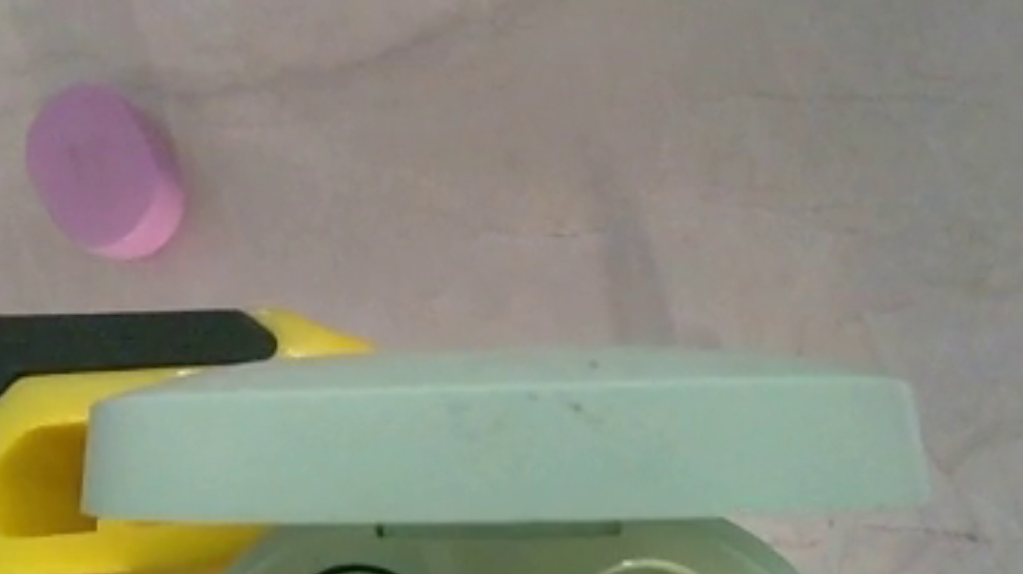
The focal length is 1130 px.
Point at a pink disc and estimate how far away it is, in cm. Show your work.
Pixel: (101, 164)
Edge pixels: (40, 110), (168, 237)
Apparent size = sqrt((168 - 40)**2 + (237 - 110)**2) = 180 px
Physical size ~ 6.0 cm
Depth = focal length * physical size / apparent size = 1130 * 6.0 / 180 = 37.7 cm
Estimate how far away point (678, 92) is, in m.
0.320
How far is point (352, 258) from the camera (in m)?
0.342
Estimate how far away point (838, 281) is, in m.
0.293
